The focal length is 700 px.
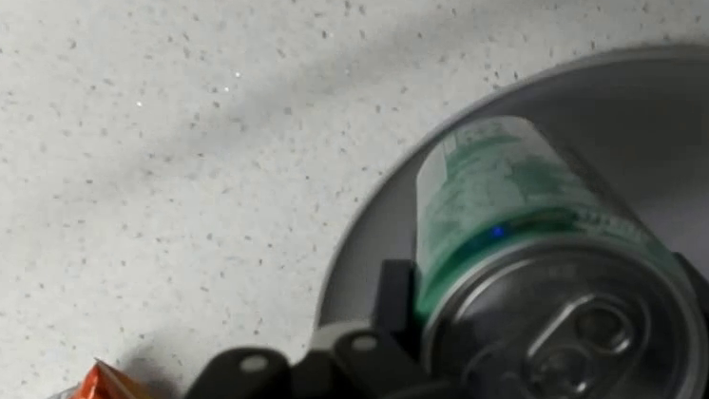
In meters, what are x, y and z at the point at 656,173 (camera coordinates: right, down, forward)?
(0.121, -0.011, 0.272)

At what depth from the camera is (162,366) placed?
1.054 feet

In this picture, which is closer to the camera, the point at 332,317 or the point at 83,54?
the point at 83,54

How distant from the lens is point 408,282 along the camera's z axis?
0.148 meters

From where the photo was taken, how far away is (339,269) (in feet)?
0.955

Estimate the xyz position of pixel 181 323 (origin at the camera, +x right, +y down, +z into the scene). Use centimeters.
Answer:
(-7.6, 5.5, 31.2)

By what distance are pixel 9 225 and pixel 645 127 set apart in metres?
0.260

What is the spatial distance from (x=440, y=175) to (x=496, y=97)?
86 millimetres

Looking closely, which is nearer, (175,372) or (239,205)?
(239,205)

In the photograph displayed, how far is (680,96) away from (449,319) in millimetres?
178

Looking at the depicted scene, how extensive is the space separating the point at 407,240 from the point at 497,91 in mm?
70

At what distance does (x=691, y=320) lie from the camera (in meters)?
0.127

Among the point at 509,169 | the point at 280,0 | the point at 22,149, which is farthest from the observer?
the point at 22,149

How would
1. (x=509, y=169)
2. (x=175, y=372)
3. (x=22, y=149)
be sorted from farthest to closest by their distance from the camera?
(x=175, y=372) → (x=22, y=149) → (x=509, y=169)

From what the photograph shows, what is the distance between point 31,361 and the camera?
32.3cm

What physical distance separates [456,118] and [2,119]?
0.574 ft

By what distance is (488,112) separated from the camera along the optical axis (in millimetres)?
266

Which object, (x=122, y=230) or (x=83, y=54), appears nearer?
(x=83, y=54)

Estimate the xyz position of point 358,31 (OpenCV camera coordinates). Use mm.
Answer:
(2, -62, 260)

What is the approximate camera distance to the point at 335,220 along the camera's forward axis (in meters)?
0.289

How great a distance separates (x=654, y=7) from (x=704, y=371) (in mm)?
165

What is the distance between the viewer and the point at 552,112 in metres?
0.265

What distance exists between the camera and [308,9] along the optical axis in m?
0.258
